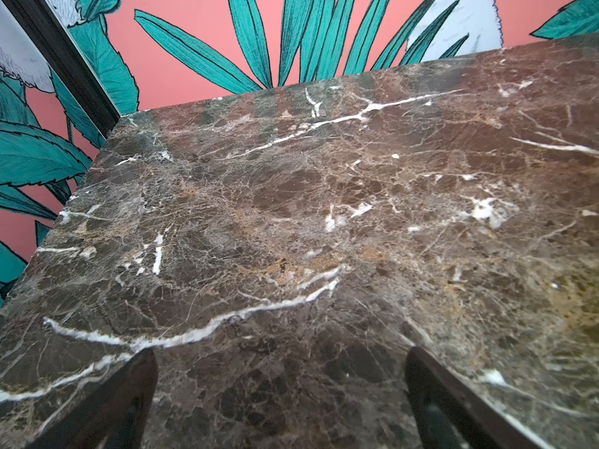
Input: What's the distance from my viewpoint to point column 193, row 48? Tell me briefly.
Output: Close to 330 mm.
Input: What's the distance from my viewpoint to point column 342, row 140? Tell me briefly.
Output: Close to 265 mm.
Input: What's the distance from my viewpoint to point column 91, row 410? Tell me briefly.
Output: Close to 62 mm.
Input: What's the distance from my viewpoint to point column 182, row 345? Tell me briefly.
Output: Close to 161 mm.
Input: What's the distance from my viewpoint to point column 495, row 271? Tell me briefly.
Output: Close to 172 mm.
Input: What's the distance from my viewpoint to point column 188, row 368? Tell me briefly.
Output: Close to 153 mm.
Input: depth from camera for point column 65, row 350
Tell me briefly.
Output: Estimated at 166 mm.
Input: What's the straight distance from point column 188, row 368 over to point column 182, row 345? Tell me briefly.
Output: Roughly 15 mm in a straight line.
